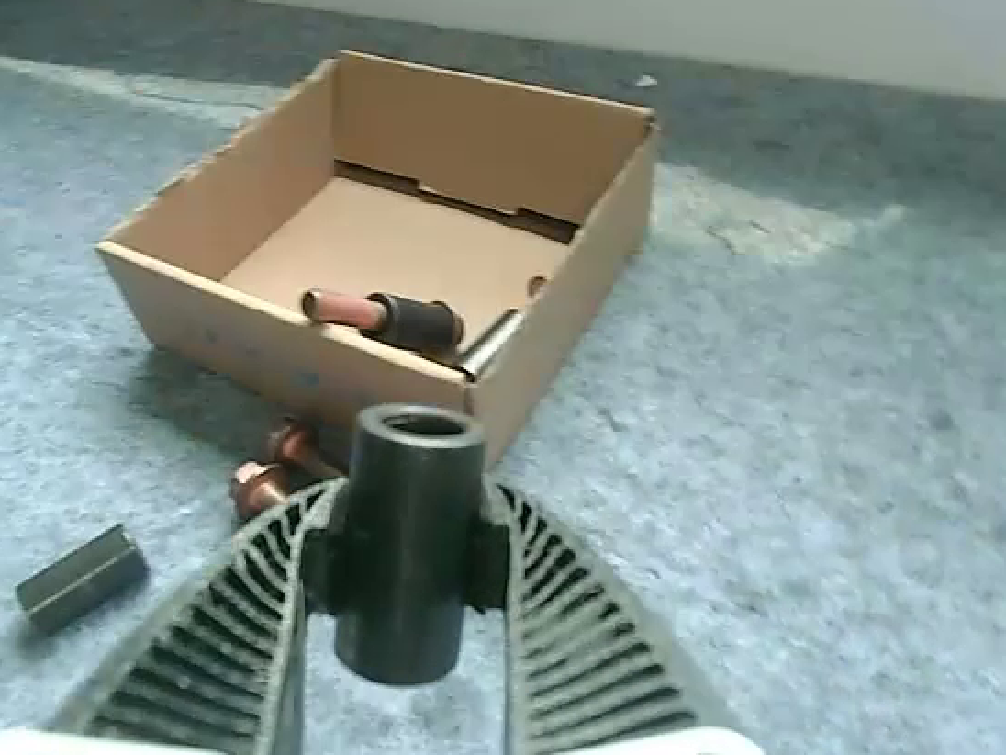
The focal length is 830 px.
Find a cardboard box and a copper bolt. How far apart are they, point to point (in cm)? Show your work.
Cardboard box: at (406, 179), depth ≈ 38.4 cm
Copper bolt: at (259, 482), depth ≈ 25.8 cm
Difference in the image plane ≈ 12.5 cm
Depth difference = 38.4 − 25.8 = 12.6 cm
Total distance = √(difference in the image plane² + depth difference²) = √(12.5² + 12.6²) = 17.7 cm
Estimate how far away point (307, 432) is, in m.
0.274
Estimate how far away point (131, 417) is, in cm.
30.2
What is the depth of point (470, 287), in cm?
33.1
